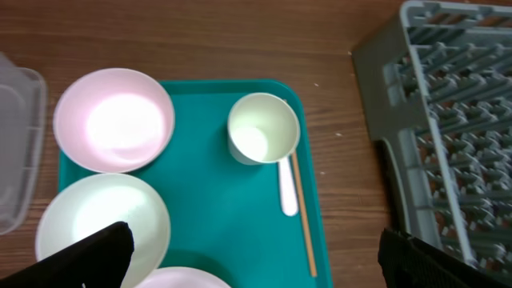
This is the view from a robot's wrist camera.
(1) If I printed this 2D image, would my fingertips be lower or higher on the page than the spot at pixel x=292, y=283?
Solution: Higher
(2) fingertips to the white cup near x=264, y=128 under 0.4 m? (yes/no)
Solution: Yes
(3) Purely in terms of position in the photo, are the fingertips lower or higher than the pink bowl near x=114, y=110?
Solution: Lower
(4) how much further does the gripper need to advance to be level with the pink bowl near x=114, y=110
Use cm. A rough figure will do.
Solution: Around 23 cm
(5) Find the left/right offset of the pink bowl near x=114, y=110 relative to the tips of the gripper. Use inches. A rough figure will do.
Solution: 7 in to the left
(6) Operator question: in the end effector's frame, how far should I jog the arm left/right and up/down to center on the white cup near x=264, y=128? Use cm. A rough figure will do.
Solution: 1 cm to the right / 6 cm down
